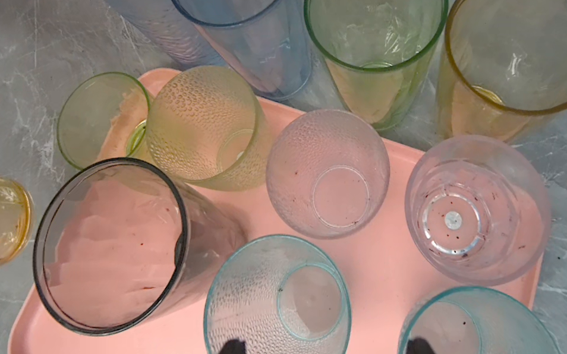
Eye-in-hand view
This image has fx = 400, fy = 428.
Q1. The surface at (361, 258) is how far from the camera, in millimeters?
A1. Depth: 326 mm.

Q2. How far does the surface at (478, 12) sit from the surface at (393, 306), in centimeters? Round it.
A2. It's about 21 cm.

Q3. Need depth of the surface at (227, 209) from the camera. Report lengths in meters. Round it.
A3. Maybe 0.36 m.

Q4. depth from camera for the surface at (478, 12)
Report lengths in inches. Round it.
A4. Looks like 9 in.

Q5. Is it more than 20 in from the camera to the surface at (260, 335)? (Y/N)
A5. N

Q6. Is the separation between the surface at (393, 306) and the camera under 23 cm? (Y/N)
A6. N

